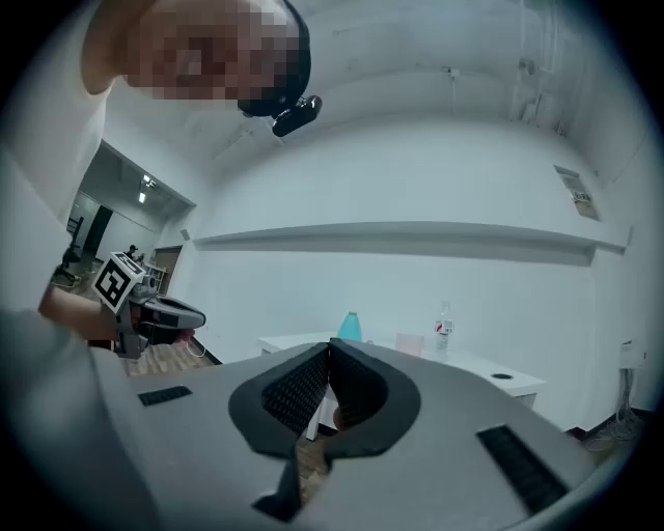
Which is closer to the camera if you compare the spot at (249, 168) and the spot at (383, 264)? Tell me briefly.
It's the spot at (383, 264).

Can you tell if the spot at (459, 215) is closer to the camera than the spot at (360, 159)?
Yes.

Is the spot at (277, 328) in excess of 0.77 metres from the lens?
Yes.

